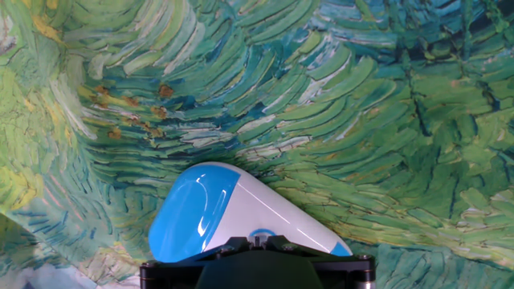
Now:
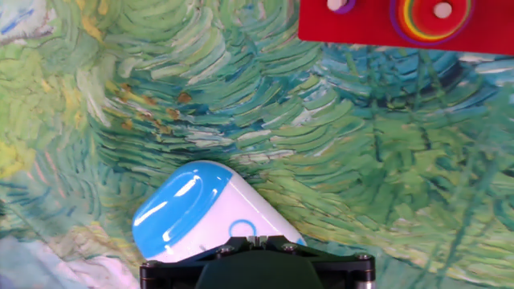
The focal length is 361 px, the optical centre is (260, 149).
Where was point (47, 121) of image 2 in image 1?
[42, 143]
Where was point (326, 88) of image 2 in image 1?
[334, 46]
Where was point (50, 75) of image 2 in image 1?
[29, 92]
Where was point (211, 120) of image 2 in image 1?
[202, 113]
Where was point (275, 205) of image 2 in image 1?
[301, 205]
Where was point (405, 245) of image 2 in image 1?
[483, 242]
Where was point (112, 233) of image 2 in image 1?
[132, 254]
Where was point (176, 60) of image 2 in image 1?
[145, 47]
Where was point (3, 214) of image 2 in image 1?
[36, 243]
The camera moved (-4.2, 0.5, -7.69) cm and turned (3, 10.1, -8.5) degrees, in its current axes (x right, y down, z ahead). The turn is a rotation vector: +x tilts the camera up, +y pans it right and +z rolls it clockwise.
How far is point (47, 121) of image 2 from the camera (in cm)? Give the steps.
In image 1: (42, 143)
Lens distortion: small
Corrected for the turn = (42, 143) rotated by (-3, -10.1, 8.5) degrees = (-53, 121)
Shift in x = -53 - 47 = -100 px
Pixels from centre = -53 - 260 = -313 px
Depth = (focal length * move right - pixels from centre * move ahead) / shift = (361 * (-4.2) - (-313) * (-7.69)) / (-100) = (-1516.2 - 2406.97) / (-100) = -3923.17 / (-100) = 39.2 cm
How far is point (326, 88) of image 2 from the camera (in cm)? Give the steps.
In image 1: (334, 46)
Lens distortion: small
Corrected for the turn = (334, 46) rotated by (-3, -10.1, 8.5) degrees = (281, 75)
Shift in x = 281 - 326 = -45 px
Pixels from centre = 281 - 260 = 21 px
Depth = (focal length * move right - pixels from centre * move ahead) / shift = (361 * (-4.2) - 21 * (-7.69)) / (-45) = (-1516.2 - (-161.49)) / (-45) = -1354.71 / (-45) = 30.1 cm
